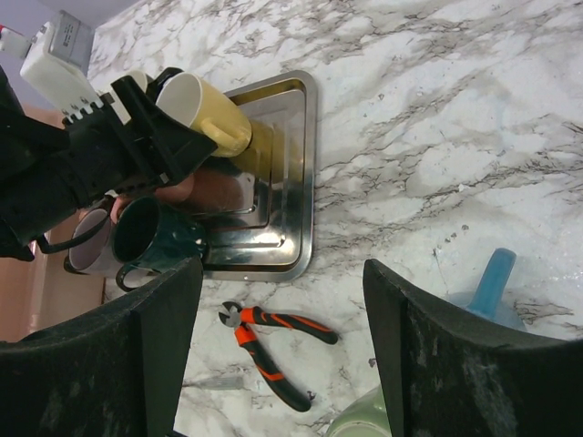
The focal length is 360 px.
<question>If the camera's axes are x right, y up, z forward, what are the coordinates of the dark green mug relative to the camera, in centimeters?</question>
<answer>(-15.9, -1.7, 40.8)</answer>
